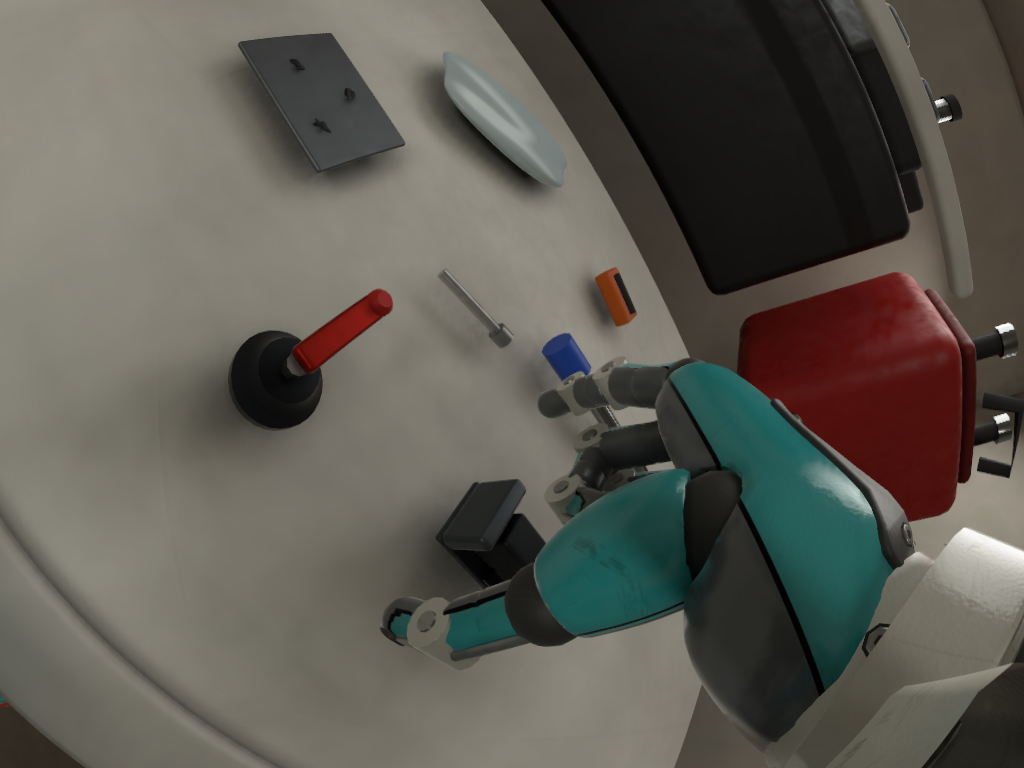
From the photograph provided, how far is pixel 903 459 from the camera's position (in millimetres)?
1007

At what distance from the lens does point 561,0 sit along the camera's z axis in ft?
3.182

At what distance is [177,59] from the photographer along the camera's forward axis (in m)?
0.266

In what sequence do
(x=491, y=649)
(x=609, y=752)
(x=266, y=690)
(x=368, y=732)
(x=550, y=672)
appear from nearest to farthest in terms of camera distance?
1. (x=491, y=649)
2. (x=266, y=690)
3. (x=368, y=732)
4. (x=550, y=672)
5. (x=609, y=752)

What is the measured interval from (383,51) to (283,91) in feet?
0.788

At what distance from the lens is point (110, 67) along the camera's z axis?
0.699ft

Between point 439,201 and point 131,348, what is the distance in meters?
0.375

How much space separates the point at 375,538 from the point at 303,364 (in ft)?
0.565

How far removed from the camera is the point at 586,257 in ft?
2.449

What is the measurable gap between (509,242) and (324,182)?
27.1 centimetres

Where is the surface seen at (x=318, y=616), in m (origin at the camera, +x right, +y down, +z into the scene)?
(-0.149, 0.180, 0.294)

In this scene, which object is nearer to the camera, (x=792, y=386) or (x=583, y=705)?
(x=583, y=705)

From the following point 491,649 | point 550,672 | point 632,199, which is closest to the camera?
point 491,649

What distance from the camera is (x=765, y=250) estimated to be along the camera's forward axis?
116.2cm

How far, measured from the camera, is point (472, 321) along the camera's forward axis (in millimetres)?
500

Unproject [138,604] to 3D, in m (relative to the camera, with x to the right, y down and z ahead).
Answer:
(-0.244, 0.144, 0.198)

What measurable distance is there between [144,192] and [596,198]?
0.790m

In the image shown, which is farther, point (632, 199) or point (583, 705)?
point (632, 199)

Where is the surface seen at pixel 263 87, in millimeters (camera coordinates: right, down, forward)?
(-232, -277, 313)

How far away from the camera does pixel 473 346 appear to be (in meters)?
0.492

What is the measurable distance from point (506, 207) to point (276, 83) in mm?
357

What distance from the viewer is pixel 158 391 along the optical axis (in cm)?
24.5

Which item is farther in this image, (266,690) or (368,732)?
(368,732)
